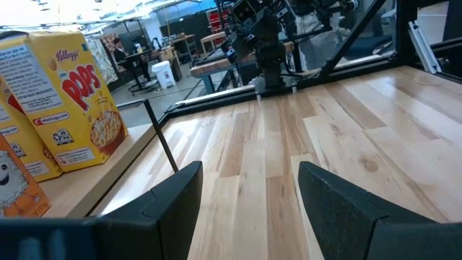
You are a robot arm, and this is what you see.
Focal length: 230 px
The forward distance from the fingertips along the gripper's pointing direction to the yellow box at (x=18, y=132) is 93 mm.
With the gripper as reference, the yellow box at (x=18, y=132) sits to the left.
